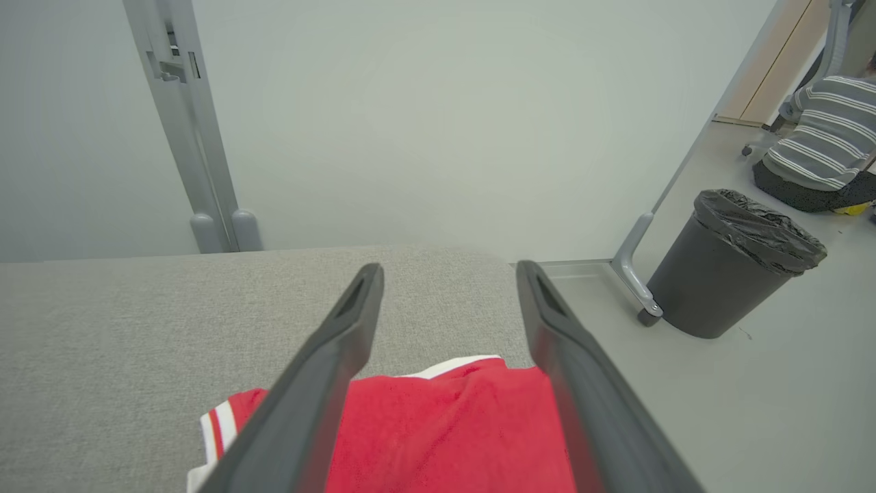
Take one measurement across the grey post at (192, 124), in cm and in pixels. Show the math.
Physical size: about 8.1 cm
Edge pixels: (164, 133), (216, 117)
Size in the image = sqrt((216 - 164)^2 + (133 - 117)^2) = 54 px
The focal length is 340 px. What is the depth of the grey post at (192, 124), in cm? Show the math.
Depth = focal length * physical size / size in the image = 340 * 8.1 / 54 = 51.0 cm
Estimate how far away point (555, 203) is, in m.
0.83
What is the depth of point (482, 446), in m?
0.20
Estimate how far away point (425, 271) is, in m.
0.40
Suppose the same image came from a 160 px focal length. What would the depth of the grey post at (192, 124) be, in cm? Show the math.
Depth = focal length * physical size / size in the image = 160 * 8.1 / 54 = 24.0 cm
